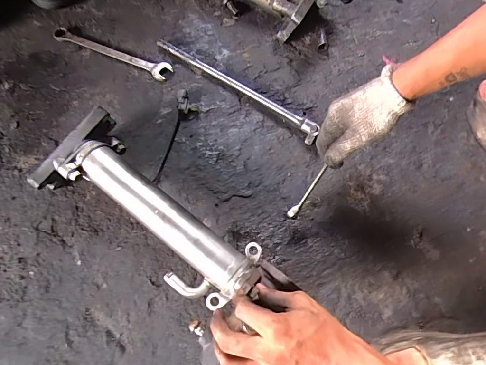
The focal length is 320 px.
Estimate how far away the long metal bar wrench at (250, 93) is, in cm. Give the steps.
Edges: (159, 39), (314, 142)
Physical size across the line of sight ~ 33.2 cm
Size in pixels = sqrt((314 - 159)**2 + (142 - 39)**2) = 186 px
Distance from the camera = focal length * physical size / size in pixels = 320 * 33.2 / 186 = 57.1 cm
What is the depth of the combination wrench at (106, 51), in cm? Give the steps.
Edges: (54, 32), (171, 72)
Physical size across the line of sight ~ 23.8 cm
Size in pixels = sqrt((171 - 54)**2 + (72 - 32)**2) = 124 px
Distance from the camera = focal length * physical size / size in pixels = 320 * 23.8 / 124 = 61.4 cm
